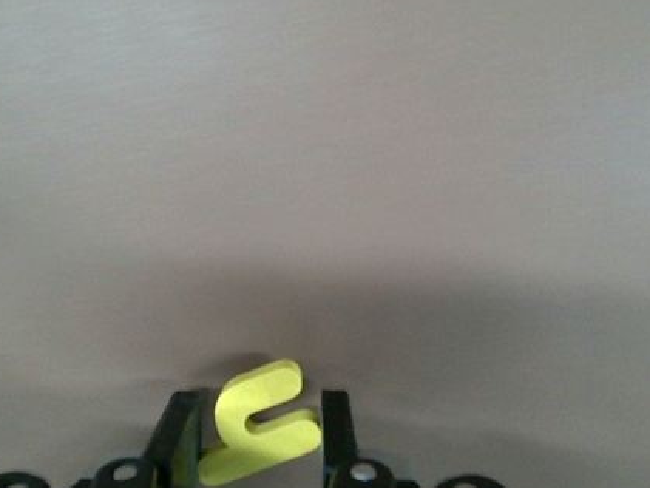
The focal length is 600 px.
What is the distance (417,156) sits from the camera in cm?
16.7

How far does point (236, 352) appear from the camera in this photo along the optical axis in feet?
0.55

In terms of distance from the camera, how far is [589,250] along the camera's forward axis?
17.4 centimetres

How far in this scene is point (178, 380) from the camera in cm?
16.8

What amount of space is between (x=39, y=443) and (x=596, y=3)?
0.655ft

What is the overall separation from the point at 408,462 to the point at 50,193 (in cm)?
12.6

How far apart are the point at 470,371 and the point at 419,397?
0.054 ft

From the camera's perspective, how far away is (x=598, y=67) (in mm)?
168

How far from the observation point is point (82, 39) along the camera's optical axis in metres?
0.16

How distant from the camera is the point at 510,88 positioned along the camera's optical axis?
0.548ft

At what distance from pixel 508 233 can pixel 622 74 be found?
0.06 meters

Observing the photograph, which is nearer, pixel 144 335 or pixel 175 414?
pixel 175 414

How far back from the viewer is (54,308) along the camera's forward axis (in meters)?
0.16

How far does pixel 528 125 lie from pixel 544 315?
0.179 ft

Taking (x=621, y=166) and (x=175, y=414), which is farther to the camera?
(x=621, y=166)

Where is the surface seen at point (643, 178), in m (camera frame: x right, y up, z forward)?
(0.091, 0.019, 0.173)

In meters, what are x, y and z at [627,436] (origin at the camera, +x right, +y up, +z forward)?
(0.089, -0.056, 0.181)

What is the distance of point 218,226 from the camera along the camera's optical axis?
0.16 m

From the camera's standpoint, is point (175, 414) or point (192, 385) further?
point (192, 385)

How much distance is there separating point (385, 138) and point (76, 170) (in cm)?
8.5

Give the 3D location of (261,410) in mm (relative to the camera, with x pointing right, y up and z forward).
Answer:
(-17, -44, 162)
